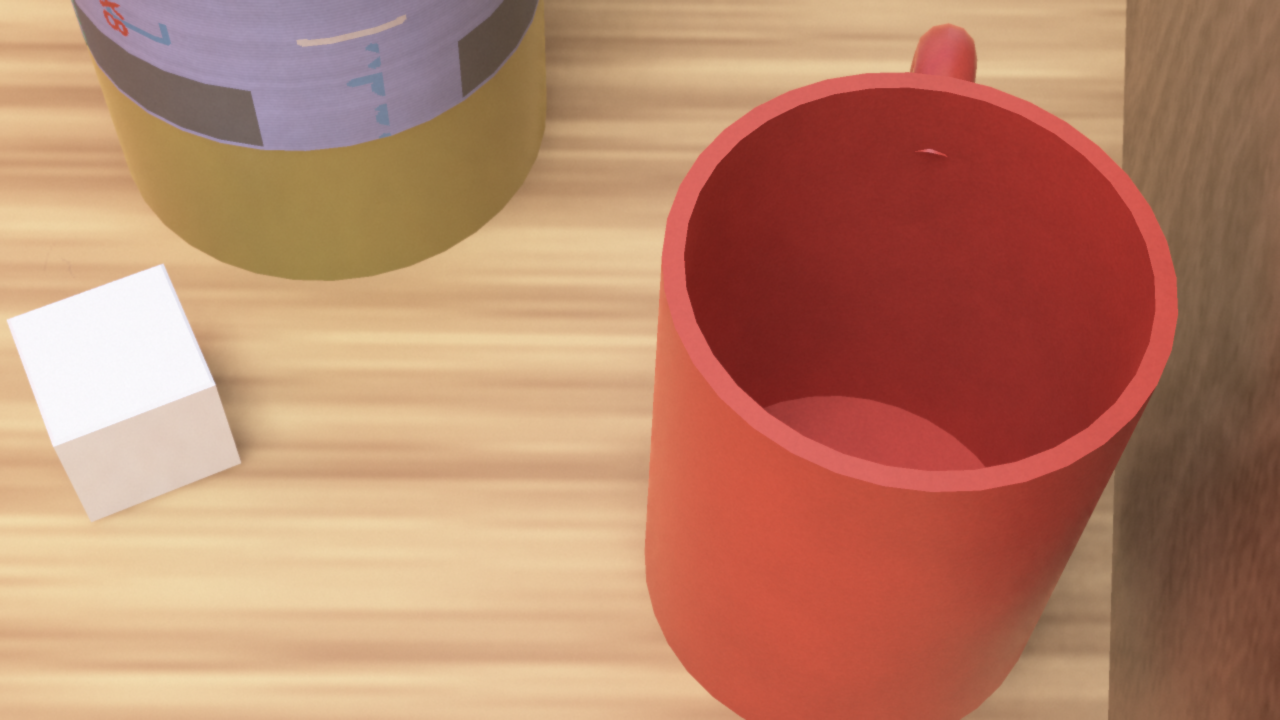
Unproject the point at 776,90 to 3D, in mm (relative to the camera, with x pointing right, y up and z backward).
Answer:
(29, 57, -380)

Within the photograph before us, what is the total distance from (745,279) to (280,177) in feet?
0.298

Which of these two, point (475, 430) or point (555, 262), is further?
point (555, 262)

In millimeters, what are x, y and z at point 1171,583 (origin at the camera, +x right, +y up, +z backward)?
(82, -34, -276)

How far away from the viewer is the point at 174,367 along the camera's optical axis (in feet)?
1.003

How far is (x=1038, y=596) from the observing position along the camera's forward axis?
27.3 cm

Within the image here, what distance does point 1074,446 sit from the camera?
0.753 ft

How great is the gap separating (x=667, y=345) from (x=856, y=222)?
0.056m

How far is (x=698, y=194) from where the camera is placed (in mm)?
250

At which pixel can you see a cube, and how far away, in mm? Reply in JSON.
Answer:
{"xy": [124, 392], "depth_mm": 303}

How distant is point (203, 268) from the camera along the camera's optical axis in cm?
35.2

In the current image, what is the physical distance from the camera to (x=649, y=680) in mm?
307

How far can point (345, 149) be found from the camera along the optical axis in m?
0.319

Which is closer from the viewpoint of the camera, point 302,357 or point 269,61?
point 269,61

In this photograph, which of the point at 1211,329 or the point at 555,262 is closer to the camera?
the point at 1211,329

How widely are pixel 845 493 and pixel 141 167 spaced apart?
17.7 cm

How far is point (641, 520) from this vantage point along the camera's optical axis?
0.324 metres

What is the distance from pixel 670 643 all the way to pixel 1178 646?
0.087 meters
